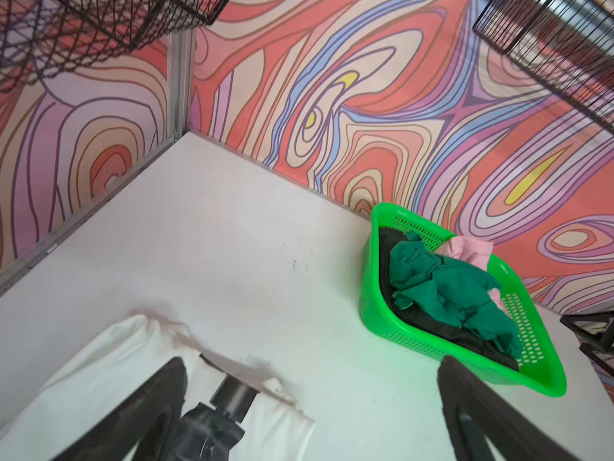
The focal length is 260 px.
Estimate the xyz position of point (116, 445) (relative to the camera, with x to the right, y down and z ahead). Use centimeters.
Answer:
(-4.8, 5.1, 6.6)

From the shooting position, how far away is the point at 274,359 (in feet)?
1.177

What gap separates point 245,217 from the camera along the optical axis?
49.0 cm

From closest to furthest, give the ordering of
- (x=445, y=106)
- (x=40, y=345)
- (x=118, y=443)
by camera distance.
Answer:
(x=118, y=443) → (x=40, y=345) → (x=445, y=106)

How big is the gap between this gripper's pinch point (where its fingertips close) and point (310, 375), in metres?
0.305

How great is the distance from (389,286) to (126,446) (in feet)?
1.458

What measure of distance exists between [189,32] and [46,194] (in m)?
0.347

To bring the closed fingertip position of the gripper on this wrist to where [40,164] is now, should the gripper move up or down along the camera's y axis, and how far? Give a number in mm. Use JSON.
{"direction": "up", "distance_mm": 129}

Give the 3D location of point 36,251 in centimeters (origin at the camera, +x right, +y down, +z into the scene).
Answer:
(-37.9, 2.7, 36.7)

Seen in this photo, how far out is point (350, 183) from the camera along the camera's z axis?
0.626 m

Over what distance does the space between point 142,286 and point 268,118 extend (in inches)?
15.44

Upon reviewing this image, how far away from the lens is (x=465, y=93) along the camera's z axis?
1.542ft

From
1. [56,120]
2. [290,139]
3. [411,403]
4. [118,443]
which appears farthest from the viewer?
[290,139]

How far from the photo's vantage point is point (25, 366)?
263 mm

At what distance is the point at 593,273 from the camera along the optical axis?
65.6cm

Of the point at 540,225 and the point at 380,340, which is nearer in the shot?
the point at 380,340

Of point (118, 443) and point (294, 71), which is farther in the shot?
point (294, 71)

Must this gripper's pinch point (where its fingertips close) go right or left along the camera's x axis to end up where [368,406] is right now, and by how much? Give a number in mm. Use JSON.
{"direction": "right", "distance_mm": 88}

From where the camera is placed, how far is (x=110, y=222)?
38.3 cm

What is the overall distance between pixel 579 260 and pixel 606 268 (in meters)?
0.070

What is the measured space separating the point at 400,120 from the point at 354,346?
0.413 m

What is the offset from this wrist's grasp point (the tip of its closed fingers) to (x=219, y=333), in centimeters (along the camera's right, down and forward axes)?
(-11.8, 8.0, 25.6)

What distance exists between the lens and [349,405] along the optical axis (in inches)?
14.21

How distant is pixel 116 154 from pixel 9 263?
20.8 centimetres

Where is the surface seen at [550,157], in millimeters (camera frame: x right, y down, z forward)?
(491, -137, 510)

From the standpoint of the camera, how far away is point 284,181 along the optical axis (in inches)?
23.59

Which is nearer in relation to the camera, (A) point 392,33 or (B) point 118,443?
(B) point 118,443
